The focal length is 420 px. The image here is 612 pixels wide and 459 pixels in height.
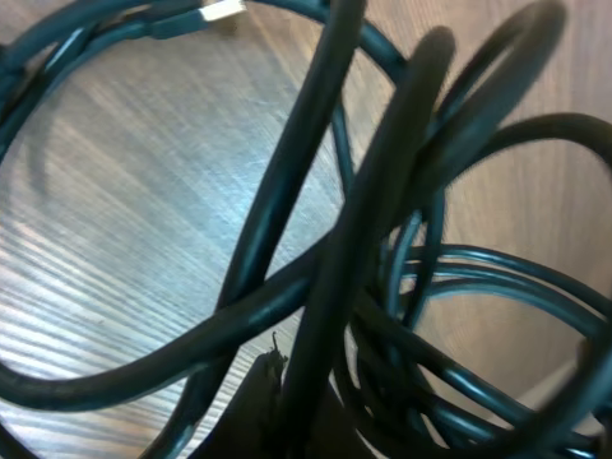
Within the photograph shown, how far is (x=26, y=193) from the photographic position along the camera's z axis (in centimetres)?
15.8

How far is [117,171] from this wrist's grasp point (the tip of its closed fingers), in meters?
0.12

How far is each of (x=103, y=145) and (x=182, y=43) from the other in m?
0.05

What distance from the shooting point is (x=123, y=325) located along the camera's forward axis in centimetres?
22.5

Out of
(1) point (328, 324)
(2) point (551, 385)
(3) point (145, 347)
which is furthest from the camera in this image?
(2) point (551, 385)

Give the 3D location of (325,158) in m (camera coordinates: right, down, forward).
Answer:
(0.010, -0.037, 0.217)

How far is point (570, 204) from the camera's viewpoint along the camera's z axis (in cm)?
37.4

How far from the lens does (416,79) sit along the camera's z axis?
0.07 m

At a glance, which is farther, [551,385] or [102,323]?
[551,385]

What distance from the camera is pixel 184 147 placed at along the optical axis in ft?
0.58

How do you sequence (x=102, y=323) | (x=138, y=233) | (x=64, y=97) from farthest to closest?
(x=102, y=323), (x=138, y=233), (x=64, y=97)

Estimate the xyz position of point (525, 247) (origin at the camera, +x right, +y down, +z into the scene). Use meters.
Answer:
(0.202, 0.017, 0.387)

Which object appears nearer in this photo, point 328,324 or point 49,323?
point 328,324

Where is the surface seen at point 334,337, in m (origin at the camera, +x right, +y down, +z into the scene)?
(0.004, 0.017, 0.064)

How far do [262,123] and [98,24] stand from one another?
75 mm

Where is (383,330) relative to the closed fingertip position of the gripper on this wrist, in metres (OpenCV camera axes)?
(0.024, -0.008, 0.012)

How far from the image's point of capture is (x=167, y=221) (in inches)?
7.72

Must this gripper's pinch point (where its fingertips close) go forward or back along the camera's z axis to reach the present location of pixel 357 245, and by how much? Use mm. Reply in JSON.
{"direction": "back", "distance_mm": 33}

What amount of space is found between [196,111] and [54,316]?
0.13 m

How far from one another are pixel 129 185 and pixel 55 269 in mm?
54

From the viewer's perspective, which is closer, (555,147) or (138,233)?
(138,233)

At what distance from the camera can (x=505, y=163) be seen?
0.29 meters

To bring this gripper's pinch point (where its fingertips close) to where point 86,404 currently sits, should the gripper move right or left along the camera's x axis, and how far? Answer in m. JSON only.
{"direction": "left", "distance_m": 0.039}

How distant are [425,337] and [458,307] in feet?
0.14

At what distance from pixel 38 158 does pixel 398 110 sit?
0.478ft

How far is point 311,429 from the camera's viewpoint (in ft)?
0.20

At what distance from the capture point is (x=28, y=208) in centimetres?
16.2
